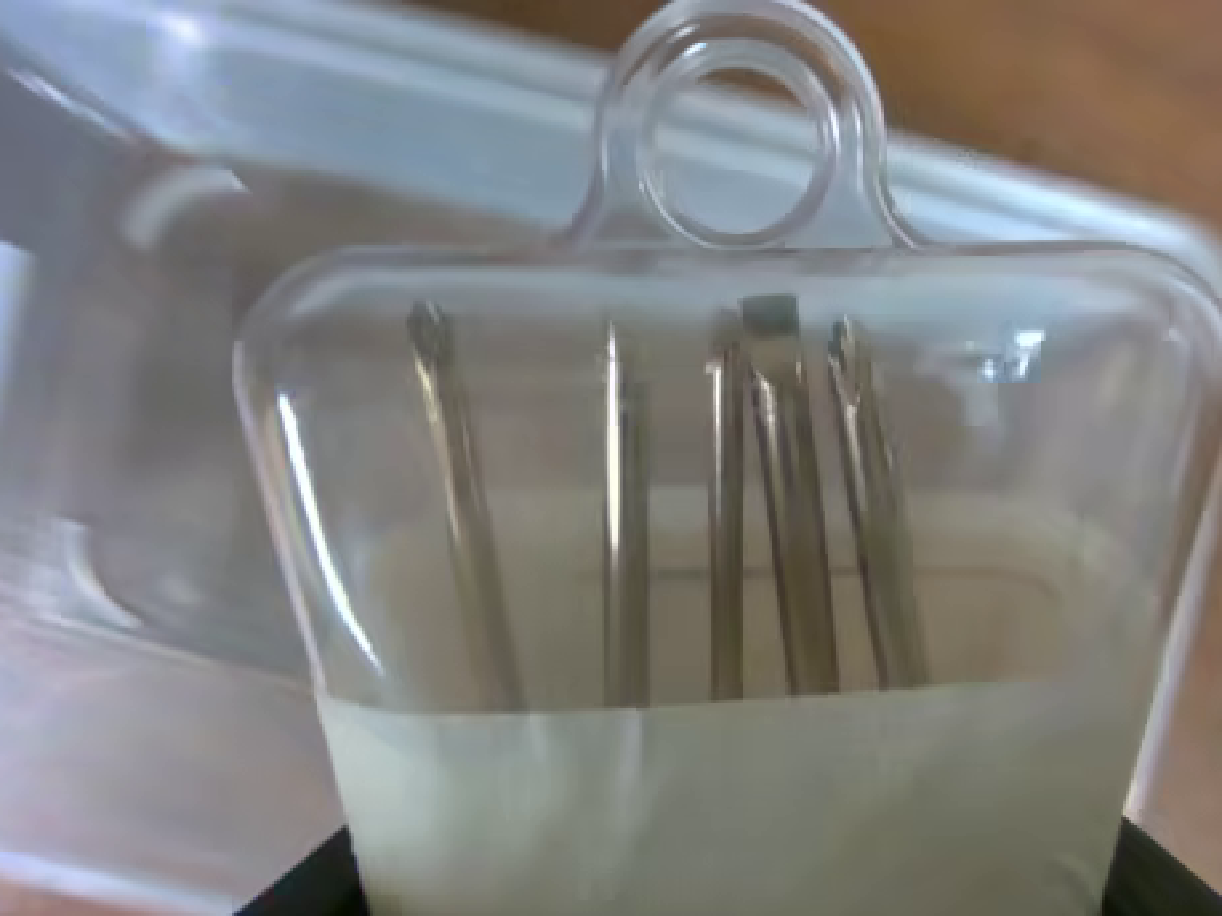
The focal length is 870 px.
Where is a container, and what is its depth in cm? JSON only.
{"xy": [597, 813], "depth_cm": 6.4}
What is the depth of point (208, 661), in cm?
27.5
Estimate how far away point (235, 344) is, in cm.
27.2
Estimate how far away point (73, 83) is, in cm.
27.1
